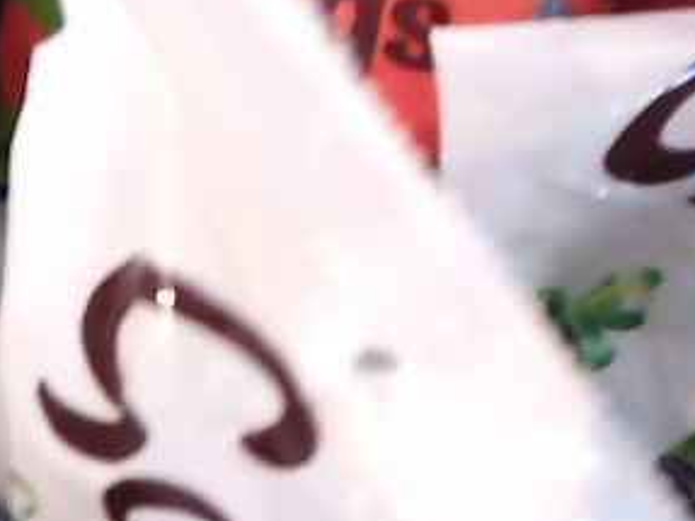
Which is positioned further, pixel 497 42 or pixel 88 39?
pixel 497 42

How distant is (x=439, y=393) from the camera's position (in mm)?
95

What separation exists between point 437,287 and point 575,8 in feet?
0.257

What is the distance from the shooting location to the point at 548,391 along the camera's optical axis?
0.306ft

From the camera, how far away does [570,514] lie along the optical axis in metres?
0.095

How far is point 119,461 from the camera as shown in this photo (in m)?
0.105

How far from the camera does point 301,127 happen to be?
0.094m

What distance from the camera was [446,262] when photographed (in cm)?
9.3

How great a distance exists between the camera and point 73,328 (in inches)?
4.08

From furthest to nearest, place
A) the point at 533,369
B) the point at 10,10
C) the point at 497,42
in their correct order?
the point at 10,10 → the point at 497,42 → the point at 533,369

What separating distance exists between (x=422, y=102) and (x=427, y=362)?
0.073 meters

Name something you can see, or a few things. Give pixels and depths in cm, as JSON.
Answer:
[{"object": "white bag", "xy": [286, 468], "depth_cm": 10.0}]

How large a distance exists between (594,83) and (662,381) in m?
0.044

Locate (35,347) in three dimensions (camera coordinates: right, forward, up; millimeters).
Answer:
(-31, 106, -9)

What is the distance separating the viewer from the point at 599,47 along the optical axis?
0.130 meters

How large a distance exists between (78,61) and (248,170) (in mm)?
20

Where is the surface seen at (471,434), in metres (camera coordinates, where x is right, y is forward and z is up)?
(0.011, 0.095, -0.015)

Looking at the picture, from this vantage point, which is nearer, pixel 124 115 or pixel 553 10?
pixel 124 115
